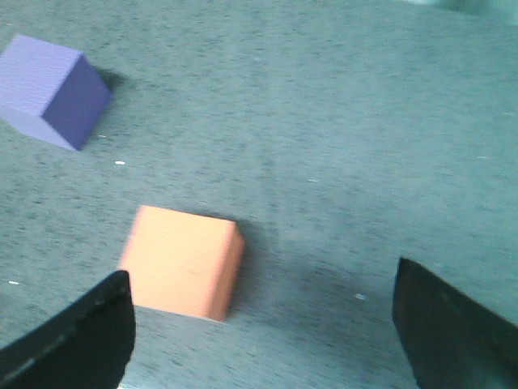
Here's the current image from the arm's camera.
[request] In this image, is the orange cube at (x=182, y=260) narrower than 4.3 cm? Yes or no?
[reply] No.
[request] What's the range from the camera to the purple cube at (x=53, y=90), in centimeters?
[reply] 28.6
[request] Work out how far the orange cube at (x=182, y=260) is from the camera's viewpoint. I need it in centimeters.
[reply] 23.8
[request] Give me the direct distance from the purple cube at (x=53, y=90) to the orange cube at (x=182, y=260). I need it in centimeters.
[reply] 15.8
